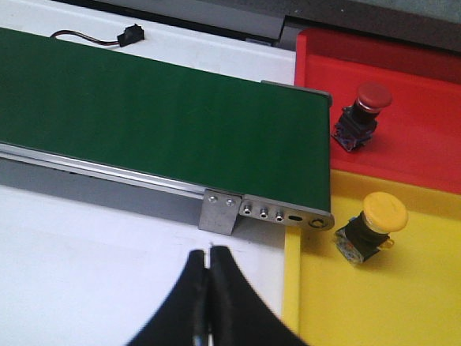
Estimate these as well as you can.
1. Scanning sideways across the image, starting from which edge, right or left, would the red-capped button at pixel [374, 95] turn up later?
left
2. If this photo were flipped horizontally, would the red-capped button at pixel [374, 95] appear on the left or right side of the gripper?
left
